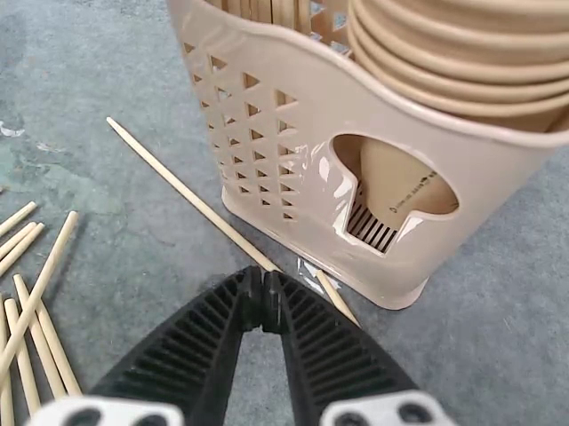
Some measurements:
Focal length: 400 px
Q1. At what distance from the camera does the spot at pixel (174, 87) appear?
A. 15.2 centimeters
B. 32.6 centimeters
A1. B.

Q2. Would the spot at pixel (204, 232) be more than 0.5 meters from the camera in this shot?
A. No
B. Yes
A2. A.

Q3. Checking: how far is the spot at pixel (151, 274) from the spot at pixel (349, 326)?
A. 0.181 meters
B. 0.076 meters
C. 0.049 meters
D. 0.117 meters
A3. A.

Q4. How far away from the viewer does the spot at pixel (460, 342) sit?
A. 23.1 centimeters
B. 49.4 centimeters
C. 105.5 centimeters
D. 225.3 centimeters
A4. A.

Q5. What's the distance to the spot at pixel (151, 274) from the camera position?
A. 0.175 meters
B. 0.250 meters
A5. B.

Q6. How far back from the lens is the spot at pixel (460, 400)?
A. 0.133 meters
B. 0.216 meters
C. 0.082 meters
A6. B.

